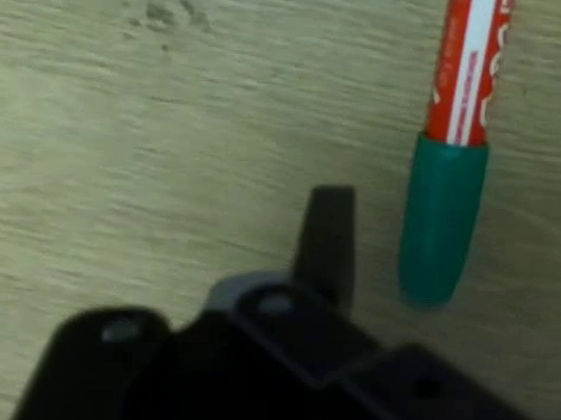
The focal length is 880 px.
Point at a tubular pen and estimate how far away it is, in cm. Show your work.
Position in the image: (450, 158)
Endpoints: (436, 72), (493, 83)
Size in pixels = sqrt((493 - 436)^2 + (83 - 72)^2) = 58 px
Physical size: about 1.7 cm
Depth = focal length * physical size / size in pixels = 880 * 1.7 / 58 = 25.8 cm
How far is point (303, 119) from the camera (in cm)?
25.6
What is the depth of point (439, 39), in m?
0.255
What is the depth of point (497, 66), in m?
0.255
